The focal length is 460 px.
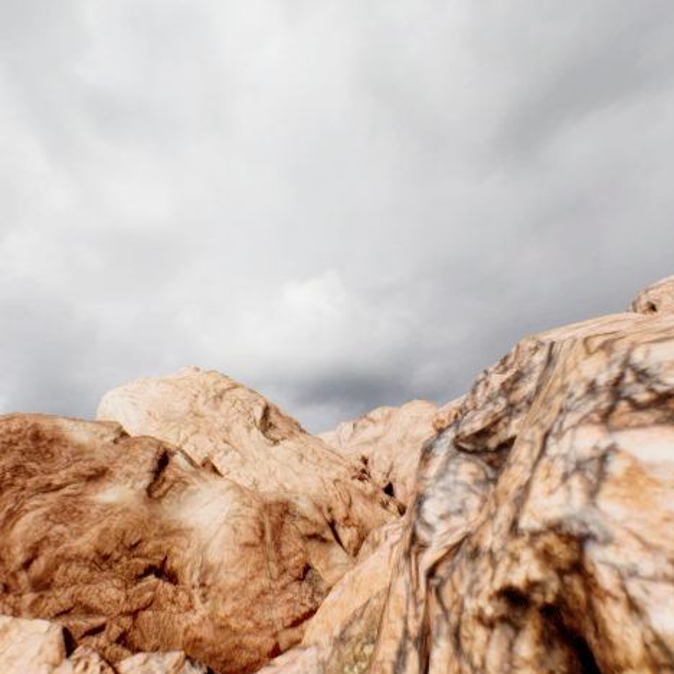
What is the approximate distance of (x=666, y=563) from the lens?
12.2 feet

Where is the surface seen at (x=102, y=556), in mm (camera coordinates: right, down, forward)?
(-8843, 8382, 17499)

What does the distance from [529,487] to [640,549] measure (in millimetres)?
1483

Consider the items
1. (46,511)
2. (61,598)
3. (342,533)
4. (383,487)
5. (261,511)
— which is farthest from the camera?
(383,487)

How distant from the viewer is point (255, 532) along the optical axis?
1964cm

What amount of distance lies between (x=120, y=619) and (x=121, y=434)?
25.8 ft

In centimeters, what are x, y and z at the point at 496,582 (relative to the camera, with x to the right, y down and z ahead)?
(180, 278, 511)

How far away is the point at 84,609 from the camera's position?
16526 mm

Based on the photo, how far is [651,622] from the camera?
11.9 ft

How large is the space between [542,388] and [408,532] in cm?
348

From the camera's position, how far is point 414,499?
8704 mm

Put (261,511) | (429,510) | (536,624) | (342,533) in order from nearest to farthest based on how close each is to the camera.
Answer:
1. (536,624)
2. (429,510)
3. (261,511)
4. (342,533)

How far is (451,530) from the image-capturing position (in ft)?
25.0

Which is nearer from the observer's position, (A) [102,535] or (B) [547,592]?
(B) [547,592]

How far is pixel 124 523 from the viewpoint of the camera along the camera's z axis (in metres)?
18.5

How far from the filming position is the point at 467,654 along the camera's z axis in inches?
200

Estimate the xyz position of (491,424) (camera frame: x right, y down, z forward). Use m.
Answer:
(2.99, 1.71, 8.79)

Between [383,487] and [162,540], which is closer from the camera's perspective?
[162,540]

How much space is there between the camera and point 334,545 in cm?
2268

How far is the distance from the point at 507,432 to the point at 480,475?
3.10 ft

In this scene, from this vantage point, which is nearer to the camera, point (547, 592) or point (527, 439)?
point (547, 592)

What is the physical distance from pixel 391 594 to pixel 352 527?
59.0ft

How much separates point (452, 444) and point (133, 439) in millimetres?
17072
